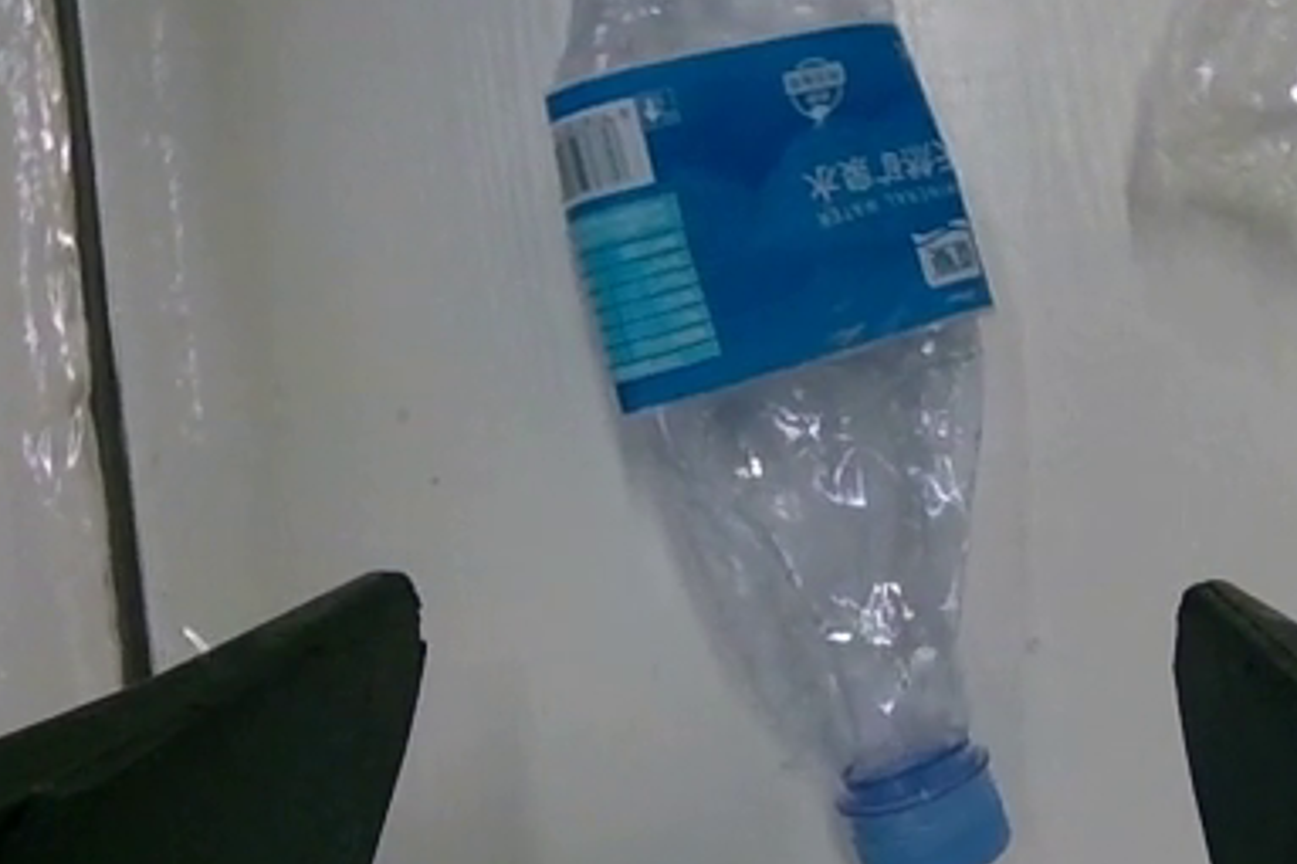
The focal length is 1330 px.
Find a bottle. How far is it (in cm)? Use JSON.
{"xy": [763, 201], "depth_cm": 26.2}
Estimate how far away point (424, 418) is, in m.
0.295
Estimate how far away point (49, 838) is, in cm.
8.2
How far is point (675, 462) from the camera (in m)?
0.298
